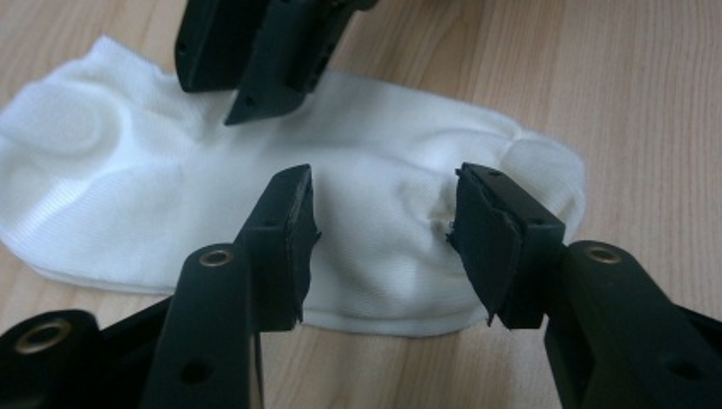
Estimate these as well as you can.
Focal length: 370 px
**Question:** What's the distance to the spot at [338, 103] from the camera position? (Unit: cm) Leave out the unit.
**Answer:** 12.9

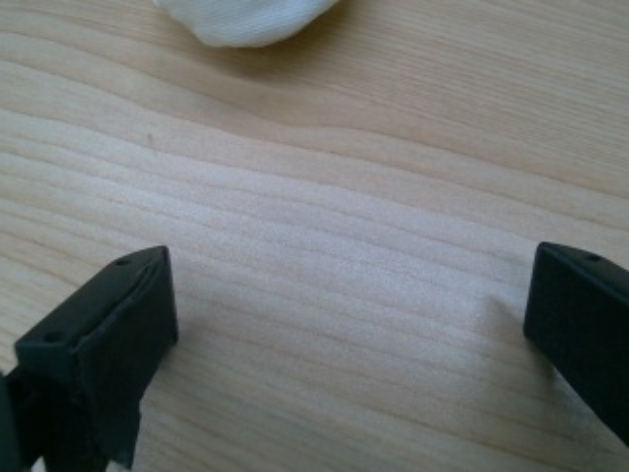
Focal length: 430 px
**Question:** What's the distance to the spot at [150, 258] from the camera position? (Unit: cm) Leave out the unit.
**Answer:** 8.1

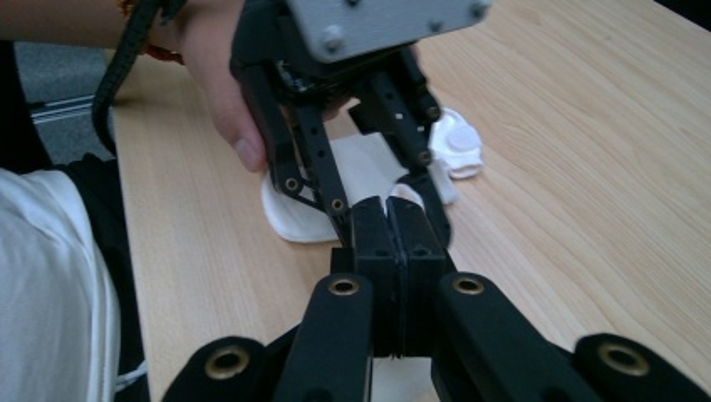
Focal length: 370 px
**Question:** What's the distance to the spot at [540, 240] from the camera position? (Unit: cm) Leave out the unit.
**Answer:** 22.8

